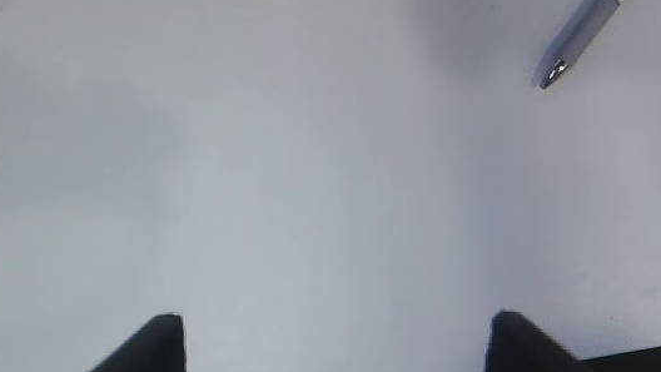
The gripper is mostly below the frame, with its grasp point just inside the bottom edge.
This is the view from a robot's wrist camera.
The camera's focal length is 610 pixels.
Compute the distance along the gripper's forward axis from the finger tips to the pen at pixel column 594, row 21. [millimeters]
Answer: 228
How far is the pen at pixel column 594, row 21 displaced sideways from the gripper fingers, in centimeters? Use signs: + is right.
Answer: +13.5
